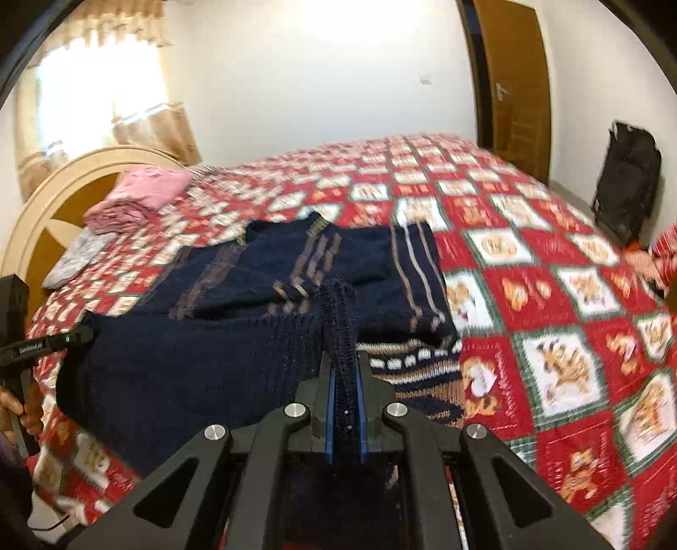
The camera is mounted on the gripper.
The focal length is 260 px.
Q: what depth is the spot at (452,169) at
(Unit: cm) Tell me briefly.
A: 58.8 cm, roughly.
Q: Camera distance of the spot near (529,296)? (Unit: cm) Answer in a sentence.
A: The depth is 22.2 cm.
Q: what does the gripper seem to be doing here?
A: it looks like it's folding or straightening out a dark knitted garment on the bed.
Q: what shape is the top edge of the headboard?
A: it's a rounded arch.
Q: Give the depth of the sweater near (296,262) relative to the camera. (Unit: cm) Answer in a sentence.
A: It's about 31.3 cm away.
Q: Check the photo: how much farther is the spot at (396,86) than the spot at (538,444)? (Unit: cm) Tell me briefly.
A: Something like 150.0 cm.
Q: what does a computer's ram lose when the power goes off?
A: the data stored in it
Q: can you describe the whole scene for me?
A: it's a bedroom with white walls, a curtained window on the left and a brown door standing at the back. a big bed with a red and white patchwork-style cover fills most of the view, and a dark navy knit garment with stripes is lying on it. black gripper jaws reach in from the bottom, and a hand holding another black device shows at the left edge.
